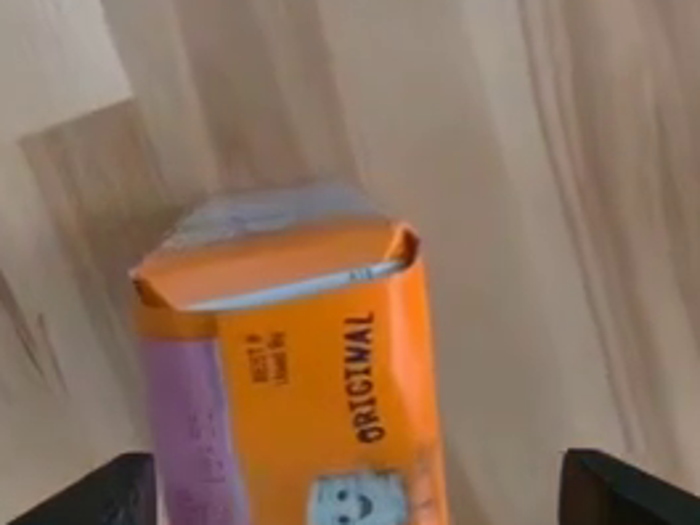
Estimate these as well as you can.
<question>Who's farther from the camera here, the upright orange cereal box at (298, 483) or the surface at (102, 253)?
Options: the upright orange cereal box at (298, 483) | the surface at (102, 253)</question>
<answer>the surface at (102, 253)</answer>
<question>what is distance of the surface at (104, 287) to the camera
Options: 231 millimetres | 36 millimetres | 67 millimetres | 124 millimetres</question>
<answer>231 millimetres</answer>
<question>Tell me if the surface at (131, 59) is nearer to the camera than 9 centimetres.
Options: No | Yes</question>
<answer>No</answer>
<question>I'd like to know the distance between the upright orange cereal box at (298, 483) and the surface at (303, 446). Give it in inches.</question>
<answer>0.2 inches.</answer>
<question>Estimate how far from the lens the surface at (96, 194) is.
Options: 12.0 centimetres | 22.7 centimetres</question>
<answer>22.7 centimetres</answer>
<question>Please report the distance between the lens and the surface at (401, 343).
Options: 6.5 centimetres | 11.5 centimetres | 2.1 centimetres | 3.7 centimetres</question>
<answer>11.5 centimetres</answer>
